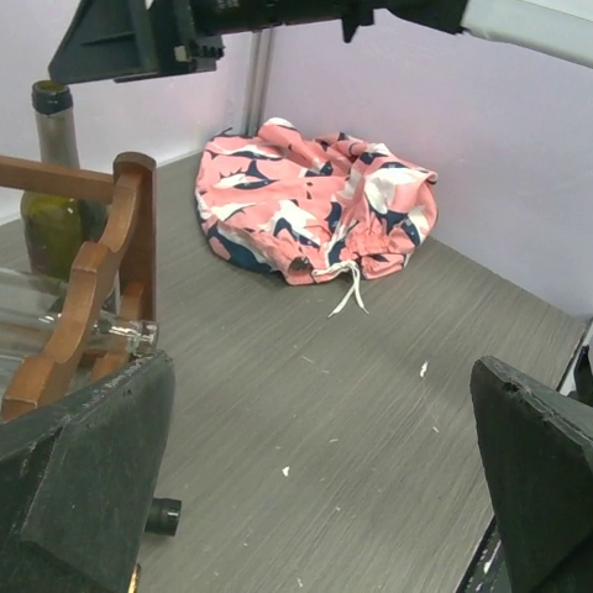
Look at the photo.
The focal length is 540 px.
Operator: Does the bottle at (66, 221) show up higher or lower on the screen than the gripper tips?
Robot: higher
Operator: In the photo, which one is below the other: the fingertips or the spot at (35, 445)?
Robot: the spot at (35, 445)
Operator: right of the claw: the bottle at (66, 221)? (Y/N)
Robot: N
